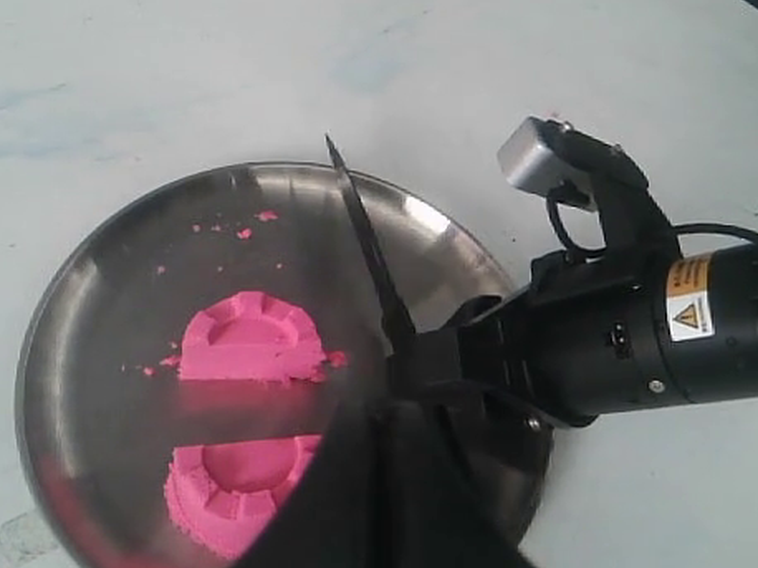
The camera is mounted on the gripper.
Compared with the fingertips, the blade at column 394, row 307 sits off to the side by 1.1 centimeters right.
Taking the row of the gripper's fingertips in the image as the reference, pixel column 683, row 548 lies below it.
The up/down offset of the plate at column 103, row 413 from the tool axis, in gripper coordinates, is 14.0 centimeters down.
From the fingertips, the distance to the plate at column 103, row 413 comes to 30.2 centimeters.
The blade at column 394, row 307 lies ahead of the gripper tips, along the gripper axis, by 27.5 centimeters.
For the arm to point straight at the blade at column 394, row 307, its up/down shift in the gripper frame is 10.3 centimeters down.
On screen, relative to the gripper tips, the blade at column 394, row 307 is higher.
